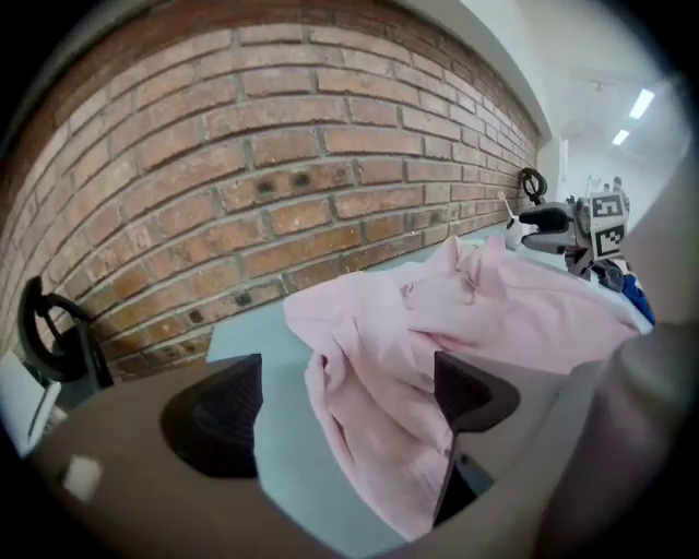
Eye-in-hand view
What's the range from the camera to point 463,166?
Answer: It's roughly 38.6 centimetres from the lens.
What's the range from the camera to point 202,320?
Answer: It's roughly 26.4 centimetres from the lens.
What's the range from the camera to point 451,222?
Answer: It's roughly 45.9 centimetres from the lens.
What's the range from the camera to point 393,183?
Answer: It's roughly 32.3 centimetres from the lens.
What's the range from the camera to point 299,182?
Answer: It's roughly 25.0 centimetres from the lens.
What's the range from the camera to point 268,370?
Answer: It's roughly 19.3 centimetres from the lens.
